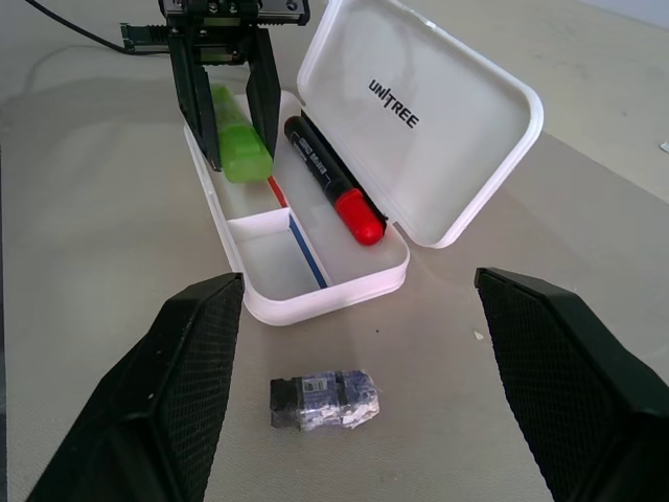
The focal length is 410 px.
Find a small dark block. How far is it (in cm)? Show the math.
Position in the image: (319, 400)
Endpoints: (269, 405), (378, 397)
Apparent size = sqrt((378 - 269)^2 + (405 - 397)^2) = 109 px
Real size ≈ 4.2 cm
Depth = focal length * real size / apparent size = 410 * 4.2 / 109 = 15.8 cm
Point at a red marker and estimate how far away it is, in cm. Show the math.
Position in the image: (325, 178)
Endpoints: (322, 188), (343, 173)
Apparent size = sqrt((343 - 322)^2 + (188 - 173)^2) = 26 px
Real size ≈ 1.5 cm
Depth = focal length * real size / apparent size = 410 * 1.5 / 26 = 23.7 cm
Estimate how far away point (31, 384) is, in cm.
17.2
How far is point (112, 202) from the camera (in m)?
0.247
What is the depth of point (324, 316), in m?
0.206
